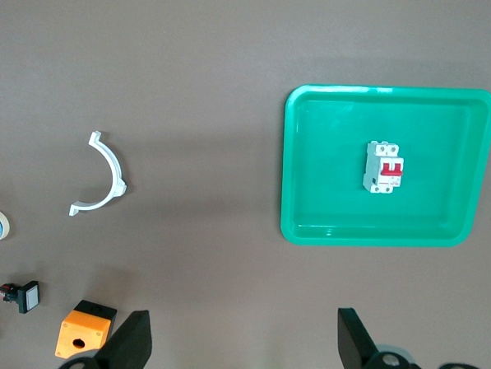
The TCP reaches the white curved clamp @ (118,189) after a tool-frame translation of 9 inches to the left, 1 inch up and 15 inches forward.
